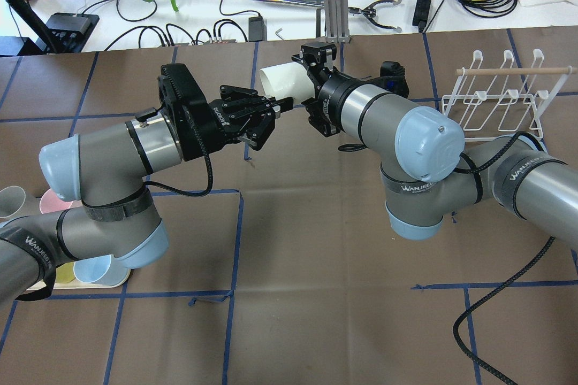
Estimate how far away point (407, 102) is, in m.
0.437
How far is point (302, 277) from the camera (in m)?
0.800
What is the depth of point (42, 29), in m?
1.191
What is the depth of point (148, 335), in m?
0.770
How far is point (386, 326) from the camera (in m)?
0.749
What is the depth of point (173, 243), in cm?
85.2
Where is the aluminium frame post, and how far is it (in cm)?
(337, 32), 103.6 cm
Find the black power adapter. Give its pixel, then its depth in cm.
(257, 29), 119.8 cm
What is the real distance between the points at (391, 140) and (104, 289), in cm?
73.4
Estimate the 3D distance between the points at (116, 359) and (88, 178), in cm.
48.4
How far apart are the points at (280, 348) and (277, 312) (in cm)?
6.9
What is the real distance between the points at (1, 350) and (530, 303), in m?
1.088
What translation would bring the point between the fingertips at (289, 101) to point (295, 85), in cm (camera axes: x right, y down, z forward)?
1.1, -2.3, -1.0
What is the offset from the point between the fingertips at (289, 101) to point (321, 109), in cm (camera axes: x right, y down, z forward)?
5.4, 2.8, -6.6
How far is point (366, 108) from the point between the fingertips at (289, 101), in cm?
18.5
